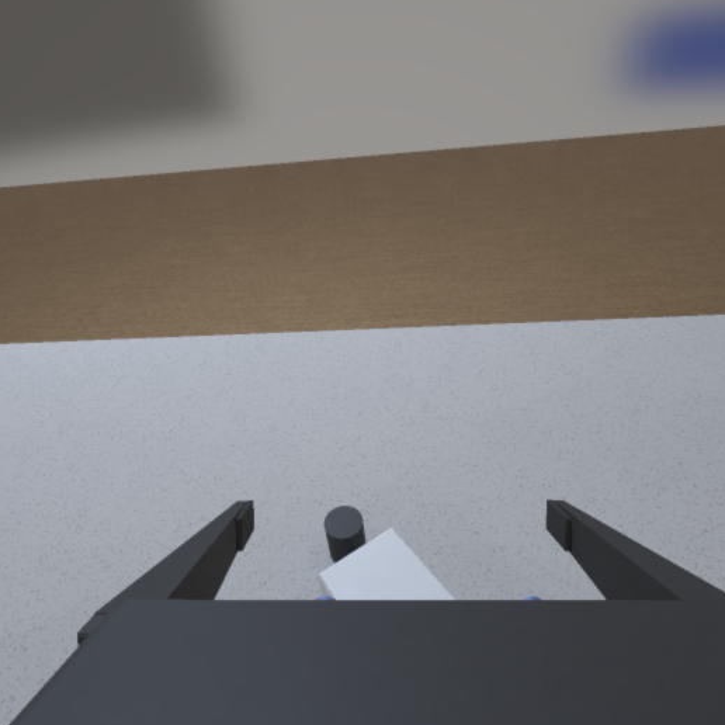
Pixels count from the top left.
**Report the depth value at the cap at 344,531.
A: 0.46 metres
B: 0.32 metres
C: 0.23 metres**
C

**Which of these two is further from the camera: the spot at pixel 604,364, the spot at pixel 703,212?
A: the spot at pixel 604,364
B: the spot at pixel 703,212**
B

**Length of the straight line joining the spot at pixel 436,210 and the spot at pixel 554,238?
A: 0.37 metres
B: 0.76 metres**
B

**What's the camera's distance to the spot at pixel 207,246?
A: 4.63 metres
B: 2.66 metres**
B

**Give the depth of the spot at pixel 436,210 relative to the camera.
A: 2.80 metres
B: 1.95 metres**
A

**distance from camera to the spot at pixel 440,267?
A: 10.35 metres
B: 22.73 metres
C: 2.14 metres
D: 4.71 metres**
C

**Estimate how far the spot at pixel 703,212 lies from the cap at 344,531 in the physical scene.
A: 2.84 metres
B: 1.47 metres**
A

